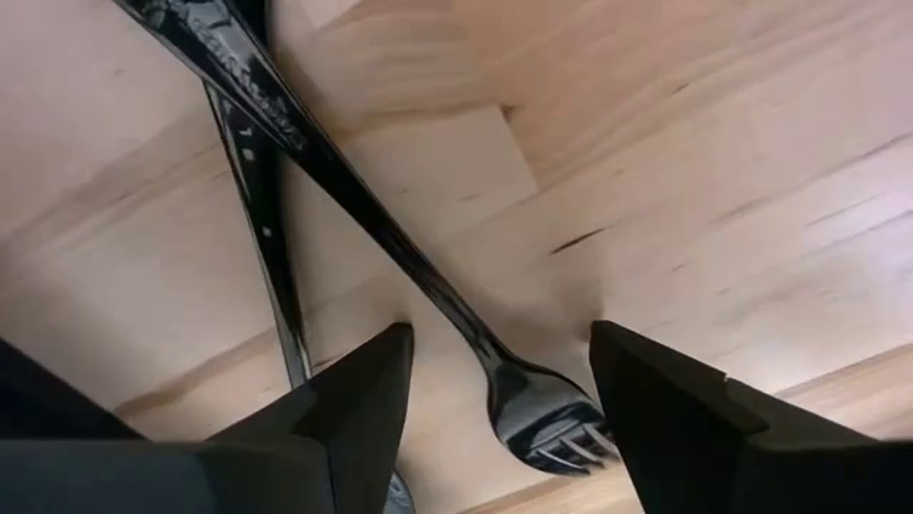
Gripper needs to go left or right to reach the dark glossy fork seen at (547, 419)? right
